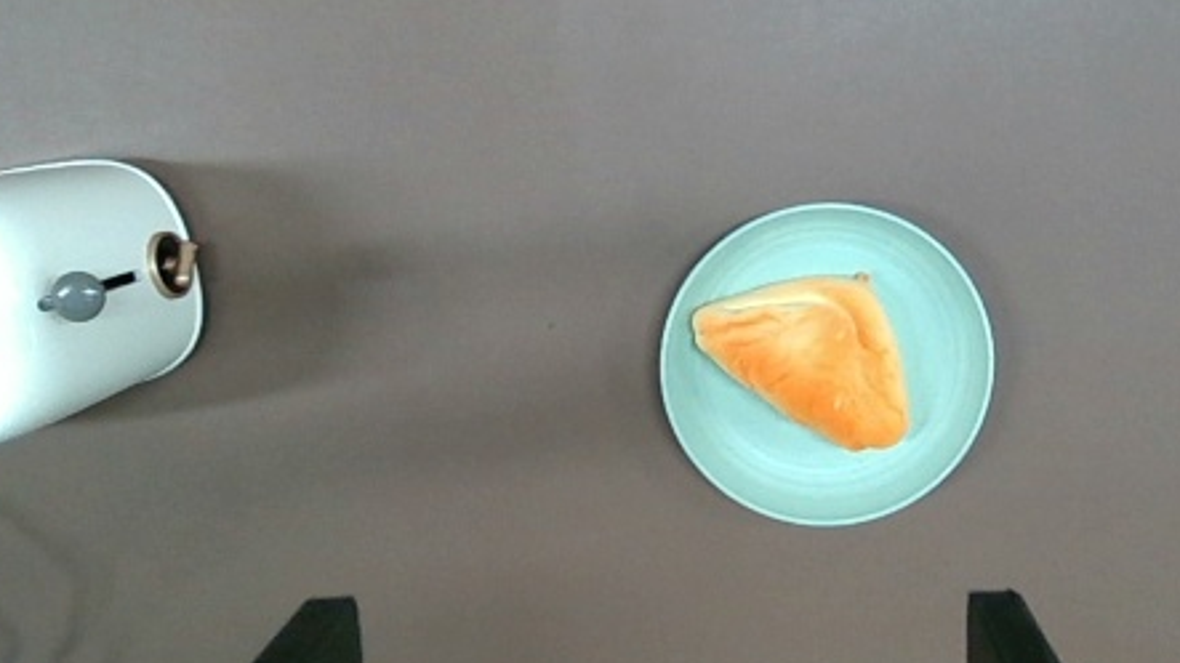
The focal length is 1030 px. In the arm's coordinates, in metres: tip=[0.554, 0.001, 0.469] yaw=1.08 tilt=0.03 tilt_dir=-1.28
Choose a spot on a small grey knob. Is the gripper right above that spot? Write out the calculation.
Small grey knob: pixel (75, 296)
Going straight down, the gripper lands at: (741, 208)
Offset right in the image ≈ -0.312 m
Offset up in the image ≈ -0.018 m
Image right, in the arm's axes = (cos(yaw), sin(yaw)) = (cos(1.08), sin(1.08)) = (0.471, 0.882)
Image up, in the arm's axes = (-sin(yaw), cos(yaw)) = (-0.882, 0.471)
Move = offset right × image right + offset up × image up = -0.312 × (0.471, 0.882) + (-0.018) × (-0.882, 0.471) = (-0.131, -0.284) m
Target = tip + move = (0.554, 0.001) + (-0.131, -0.284) = (0.423, -0.283) m
Distance to move = √((-0.131)² + (-0.284)²) = 0.313 m
Lined up (within 0.02 m)? 0.313 ≥ 0.02, so no
